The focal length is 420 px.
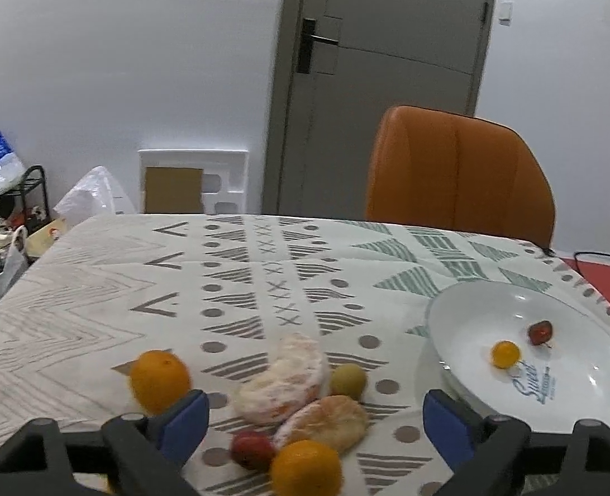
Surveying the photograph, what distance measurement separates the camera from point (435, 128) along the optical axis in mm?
818

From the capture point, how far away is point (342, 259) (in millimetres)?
461

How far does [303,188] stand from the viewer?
5.837 feet

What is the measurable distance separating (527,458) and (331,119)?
1698 millimetres

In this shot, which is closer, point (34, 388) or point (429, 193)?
point (34, 388)

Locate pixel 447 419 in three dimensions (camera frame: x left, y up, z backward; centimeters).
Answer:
(-4.4, -5.2, -11.6)

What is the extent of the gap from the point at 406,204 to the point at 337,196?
104.7 centimetres

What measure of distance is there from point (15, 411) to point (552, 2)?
173.0cm

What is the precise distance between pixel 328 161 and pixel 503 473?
5.661 feet

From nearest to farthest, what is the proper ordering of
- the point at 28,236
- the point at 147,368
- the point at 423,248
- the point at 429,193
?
the point at 147,368
the point at 423,248
the point at 429,193
the point at 28,236

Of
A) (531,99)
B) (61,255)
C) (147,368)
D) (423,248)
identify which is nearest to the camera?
(147,368)

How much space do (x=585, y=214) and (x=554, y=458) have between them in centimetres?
127.5

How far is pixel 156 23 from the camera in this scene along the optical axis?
4.664 ft

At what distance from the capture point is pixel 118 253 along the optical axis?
16.82 inches

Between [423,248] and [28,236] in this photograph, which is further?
[28,236]

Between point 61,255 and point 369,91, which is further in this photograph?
point 369,91

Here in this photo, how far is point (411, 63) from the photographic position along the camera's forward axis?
1.599 metres

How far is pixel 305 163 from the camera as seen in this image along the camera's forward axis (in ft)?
5.695

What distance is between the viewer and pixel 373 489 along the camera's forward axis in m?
0.209

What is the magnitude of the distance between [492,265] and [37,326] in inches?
20.18

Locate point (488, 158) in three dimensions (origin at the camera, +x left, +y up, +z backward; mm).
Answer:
(-402, 207, -845)

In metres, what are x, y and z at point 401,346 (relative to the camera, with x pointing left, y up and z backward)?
(-0.080, -0.080, -0.329)

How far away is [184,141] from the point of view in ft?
5.398
